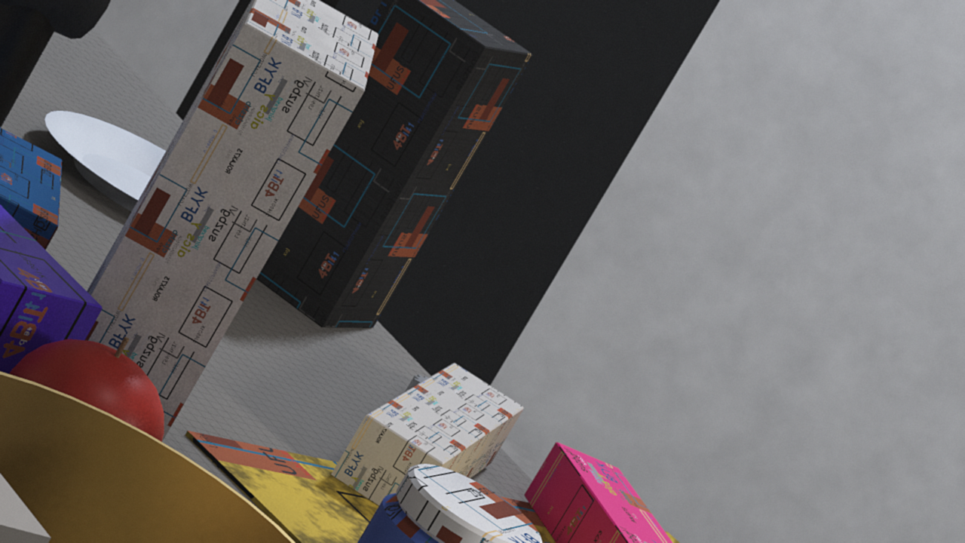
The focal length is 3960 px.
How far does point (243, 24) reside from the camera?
1.892 metres

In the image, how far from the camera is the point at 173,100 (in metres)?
4.845

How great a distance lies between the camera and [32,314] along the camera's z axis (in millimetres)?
1854

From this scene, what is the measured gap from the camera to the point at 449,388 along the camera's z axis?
87.30 inches

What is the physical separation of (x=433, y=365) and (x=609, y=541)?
5.058ft

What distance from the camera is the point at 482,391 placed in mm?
2248

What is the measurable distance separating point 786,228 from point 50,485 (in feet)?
10.308

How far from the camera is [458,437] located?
2138 millimetres

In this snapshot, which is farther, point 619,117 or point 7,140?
point 619,117

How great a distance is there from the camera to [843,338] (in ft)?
15.460

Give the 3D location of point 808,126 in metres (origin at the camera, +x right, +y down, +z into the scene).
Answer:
(0.386, -0.172, 4.687)

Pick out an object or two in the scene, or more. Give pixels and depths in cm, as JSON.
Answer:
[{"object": "box", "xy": [393, 160], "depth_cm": 233.8}]

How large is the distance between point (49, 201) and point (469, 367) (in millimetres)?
1711

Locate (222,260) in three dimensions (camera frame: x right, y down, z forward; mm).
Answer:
(-126, -5, 1908)

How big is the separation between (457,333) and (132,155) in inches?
49.66

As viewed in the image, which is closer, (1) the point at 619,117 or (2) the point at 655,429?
(1) the point at 619,117

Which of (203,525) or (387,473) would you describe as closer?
(203,525)

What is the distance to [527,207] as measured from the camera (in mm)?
3652
